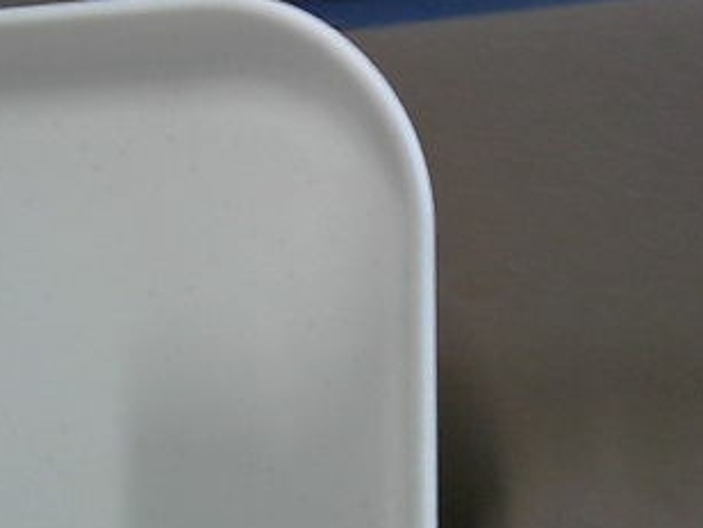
Operator: How far back from the point at (353,237) is the point at (647,233) along the optical axis?
Robot: 5 cm
Operator: Depth estimate for the point at (171,269), please.
Robot: 19 cm
Operator: Please tell me the depth of the point at (331,292) as seen from the camera.
Robot: 18 cm
Operator: How far off is the point at (301,149) from whoever took this picture?
Robot: 18 cm
Operator: depth of the point at (96,160)
Robot: 19 cm
Operator: How much distance separates the camera from the point at (308,108)?
Robot: 18 cm
